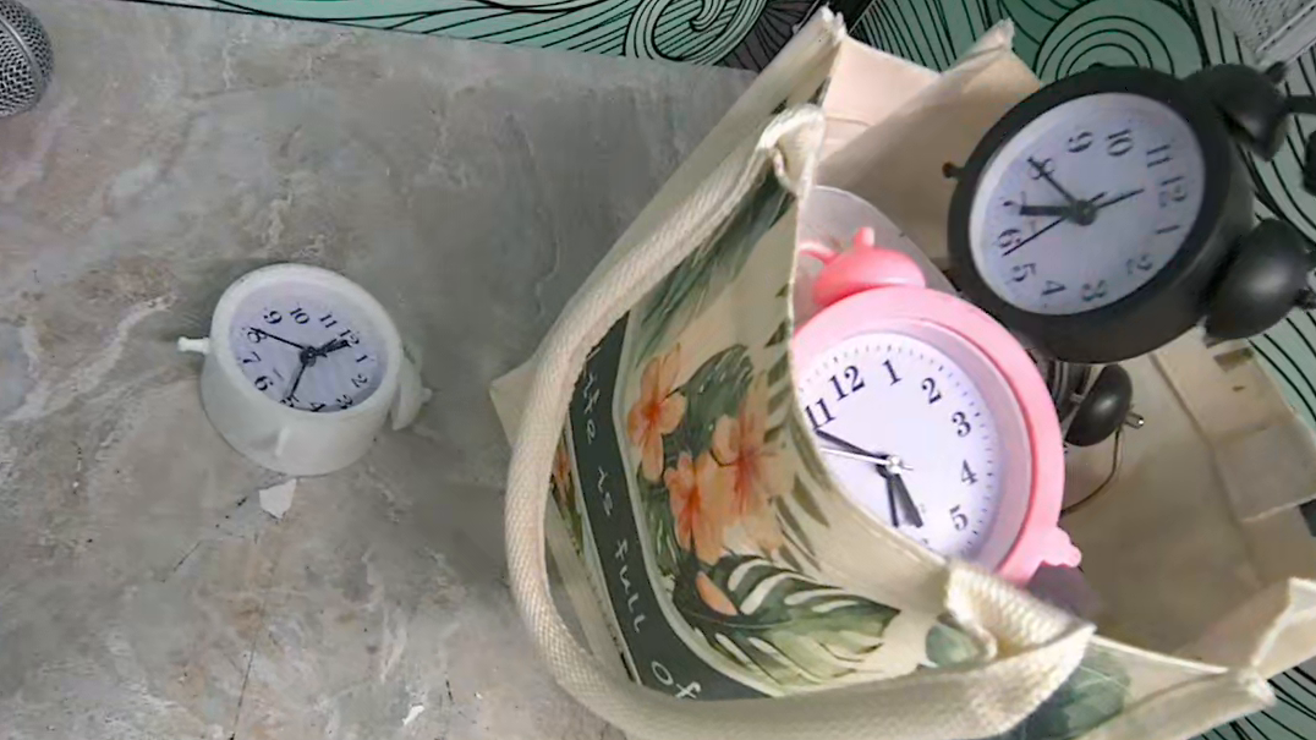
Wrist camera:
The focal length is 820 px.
- After turning this image 90 degrees to the left, is the white alarm clock at column 311, row 381 in the bottom or top half?
[a] bottom
[b] top
- a
- In a mirror-image copy of this photo, is the black alarm clock at column 1111, row 237 to the left or right of the white alarm clock at column 311, row 381?
[a] left
[b] right
- a
- Which vertical line of a 3x3 composition grid lies farther from the black alarm clock at column 1111, row 237: right or left?
[a] left
[b] right
- a
